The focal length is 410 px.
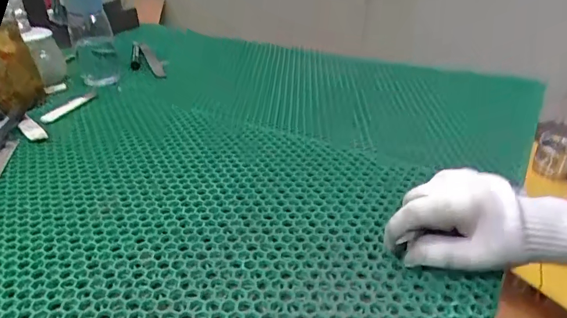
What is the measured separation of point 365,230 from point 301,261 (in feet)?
0.227

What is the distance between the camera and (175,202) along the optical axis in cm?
41.6

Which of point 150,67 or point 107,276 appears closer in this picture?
point 107,276

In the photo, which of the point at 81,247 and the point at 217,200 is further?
the point at 217,200

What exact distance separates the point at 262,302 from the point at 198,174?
191 mm

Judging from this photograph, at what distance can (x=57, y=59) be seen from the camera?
0.694 metres

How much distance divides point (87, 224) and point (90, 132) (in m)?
0.197

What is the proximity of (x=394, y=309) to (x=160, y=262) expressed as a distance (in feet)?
0.626

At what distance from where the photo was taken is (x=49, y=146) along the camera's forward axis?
514mm

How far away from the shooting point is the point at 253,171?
458 millimetres

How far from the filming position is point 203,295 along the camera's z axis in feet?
1.035

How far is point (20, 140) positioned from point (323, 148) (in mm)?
379

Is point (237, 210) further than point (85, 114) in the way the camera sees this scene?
No

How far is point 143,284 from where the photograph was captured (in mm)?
328

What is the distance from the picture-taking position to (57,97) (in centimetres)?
64.7

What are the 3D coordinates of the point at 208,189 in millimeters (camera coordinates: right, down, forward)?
(-78, 32, 432)

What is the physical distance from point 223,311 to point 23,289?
0.162 m

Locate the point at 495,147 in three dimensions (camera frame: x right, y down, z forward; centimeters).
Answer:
(46.2, -2.6, 90.1)

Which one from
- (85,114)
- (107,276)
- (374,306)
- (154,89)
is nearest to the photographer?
(374,306)

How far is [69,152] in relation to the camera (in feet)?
1.649

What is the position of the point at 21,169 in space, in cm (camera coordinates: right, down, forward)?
(-30.0, 1.2, 47.4)

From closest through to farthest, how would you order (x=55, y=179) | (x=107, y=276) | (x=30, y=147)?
(x=107, y=276) < (x=55, y=179) < (x=30, y=147)

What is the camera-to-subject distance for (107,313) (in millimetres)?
305
